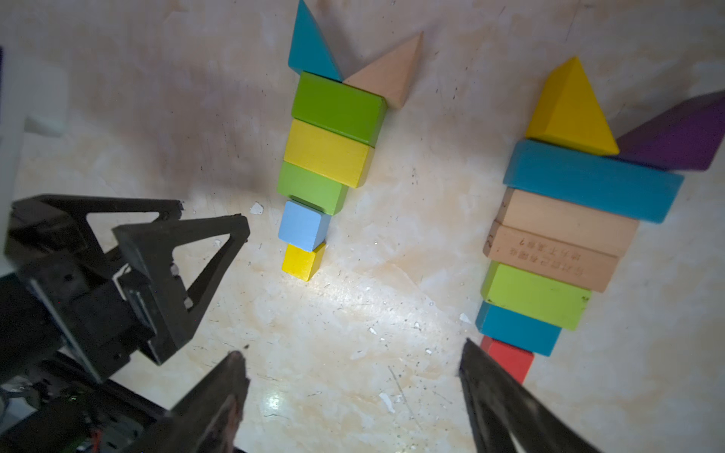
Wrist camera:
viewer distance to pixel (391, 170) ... 20.3 cm
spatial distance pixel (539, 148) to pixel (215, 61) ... 26.1 cm
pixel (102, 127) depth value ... 25.8 cm
